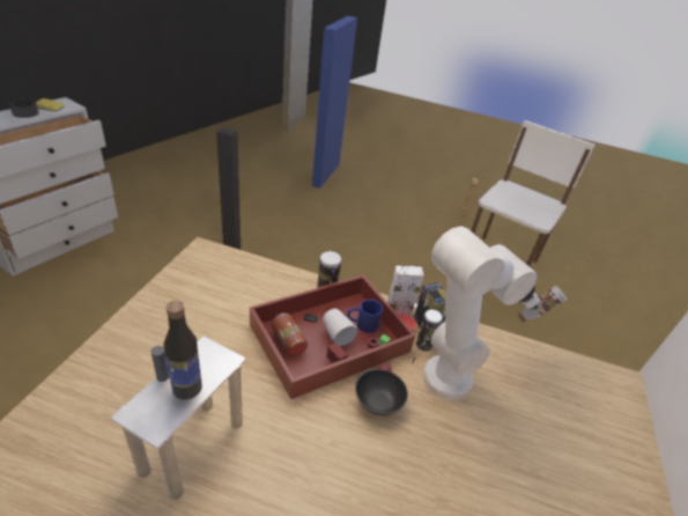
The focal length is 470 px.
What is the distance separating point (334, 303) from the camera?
5.080ft

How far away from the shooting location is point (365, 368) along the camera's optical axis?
1.34 m

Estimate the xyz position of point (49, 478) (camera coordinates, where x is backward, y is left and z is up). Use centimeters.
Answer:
(-101.7, 63.5, -47.7)

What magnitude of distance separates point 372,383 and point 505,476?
40.7 centimetres

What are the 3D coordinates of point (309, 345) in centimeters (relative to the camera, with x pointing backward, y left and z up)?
(-139.3, 10.2, -26.2)

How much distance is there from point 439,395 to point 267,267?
2.425 feet

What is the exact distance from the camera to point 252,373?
129.4cm

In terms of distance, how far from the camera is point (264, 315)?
1.43 metres

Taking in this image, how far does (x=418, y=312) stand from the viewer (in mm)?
1505

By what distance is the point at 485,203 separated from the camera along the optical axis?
275.2cm

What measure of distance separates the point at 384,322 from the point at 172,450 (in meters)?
0.77

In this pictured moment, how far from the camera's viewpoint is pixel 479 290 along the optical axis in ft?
3.29

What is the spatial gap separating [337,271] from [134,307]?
0.63m

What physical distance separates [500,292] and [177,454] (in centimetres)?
86.7

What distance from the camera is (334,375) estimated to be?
1278 millimetres

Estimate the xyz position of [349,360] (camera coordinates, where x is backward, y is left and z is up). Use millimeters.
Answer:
(-1272, -17, -281)

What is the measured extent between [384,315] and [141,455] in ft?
2.57

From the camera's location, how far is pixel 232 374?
3.365 ft
